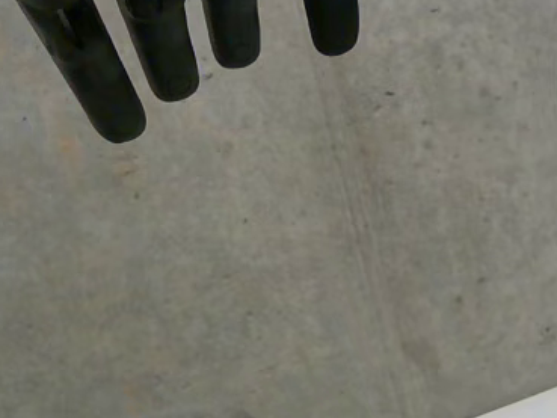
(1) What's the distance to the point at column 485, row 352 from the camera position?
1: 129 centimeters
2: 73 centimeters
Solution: 2
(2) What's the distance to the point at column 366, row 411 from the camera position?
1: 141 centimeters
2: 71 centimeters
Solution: 2
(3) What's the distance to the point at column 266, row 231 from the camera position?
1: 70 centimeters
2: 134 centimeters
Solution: 1
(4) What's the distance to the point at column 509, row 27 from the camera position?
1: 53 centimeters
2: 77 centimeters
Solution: 2
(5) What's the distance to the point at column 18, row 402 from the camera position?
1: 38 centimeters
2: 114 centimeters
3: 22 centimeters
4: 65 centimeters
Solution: 4
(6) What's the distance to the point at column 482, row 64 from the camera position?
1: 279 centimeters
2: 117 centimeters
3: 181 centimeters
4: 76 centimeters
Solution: 4
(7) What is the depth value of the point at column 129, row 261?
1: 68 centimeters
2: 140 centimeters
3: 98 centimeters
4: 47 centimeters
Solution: 1
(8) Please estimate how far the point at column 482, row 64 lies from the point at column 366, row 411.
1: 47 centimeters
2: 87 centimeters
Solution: 1
